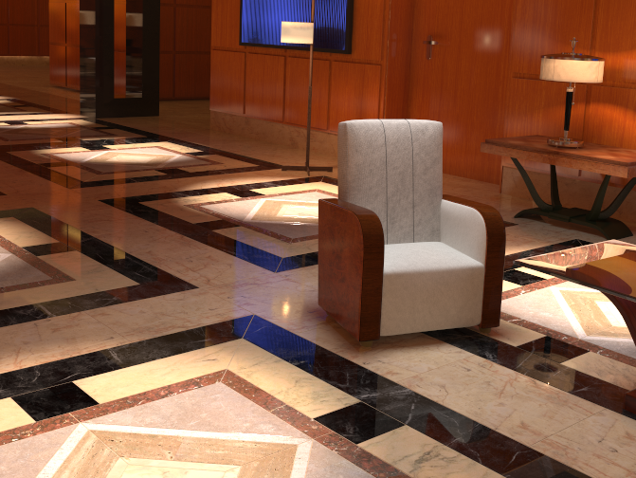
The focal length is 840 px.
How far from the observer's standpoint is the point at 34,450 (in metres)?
2.86

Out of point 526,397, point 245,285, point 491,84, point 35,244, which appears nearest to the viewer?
point 526,397

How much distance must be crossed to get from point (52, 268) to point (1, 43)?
19.1 m

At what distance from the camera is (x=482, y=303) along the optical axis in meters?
3.95

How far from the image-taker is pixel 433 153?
418 cm

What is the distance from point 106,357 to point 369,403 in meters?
1.14

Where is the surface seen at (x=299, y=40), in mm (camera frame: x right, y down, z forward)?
(-167, -1823, 7603)

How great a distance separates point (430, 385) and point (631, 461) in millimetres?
836

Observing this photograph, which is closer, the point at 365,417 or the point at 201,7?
the point at 365,417

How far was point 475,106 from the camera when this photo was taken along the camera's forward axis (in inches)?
314

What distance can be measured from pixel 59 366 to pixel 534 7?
5057mm

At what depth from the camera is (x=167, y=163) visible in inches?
328

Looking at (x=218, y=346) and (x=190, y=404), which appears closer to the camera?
(x=190, y=404)

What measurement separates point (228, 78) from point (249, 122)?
0.66m

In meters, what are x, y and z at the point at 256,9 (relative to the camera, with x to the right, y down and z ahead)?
(-0.73, -2.70, 9.77)

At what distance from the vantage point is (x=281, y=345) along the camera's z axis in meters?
3.81

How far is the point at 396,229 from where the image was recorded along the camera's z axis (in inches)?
163

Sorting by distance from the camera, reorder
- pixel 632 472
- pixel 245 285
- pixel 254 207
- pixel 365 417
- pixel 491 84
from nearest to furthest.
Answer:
pixel 632 472 < pixel 365 417 < pixel 245 285 < pixel 254 207 < pixel 491 84

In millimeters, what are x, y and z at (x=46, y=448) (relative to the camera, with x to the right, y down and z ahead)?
(-890, 683, 2875)

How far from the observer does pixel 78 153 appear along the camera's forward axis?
8.72 meters

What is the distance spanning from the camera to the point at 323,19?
29.1ft

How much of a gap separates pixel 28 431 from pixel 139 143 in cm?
686
